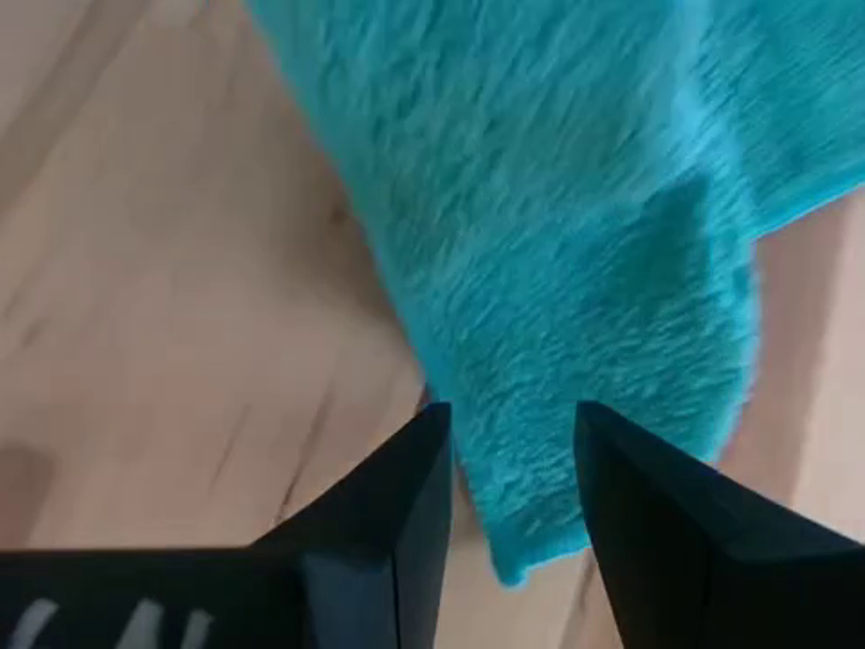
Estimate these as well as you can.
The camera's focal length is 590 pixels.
(1) Does the teal microfiber towel seen at (575, 143) lie closer than 5 cm to the tips of the claw? Answer yes or no.
Solution: No
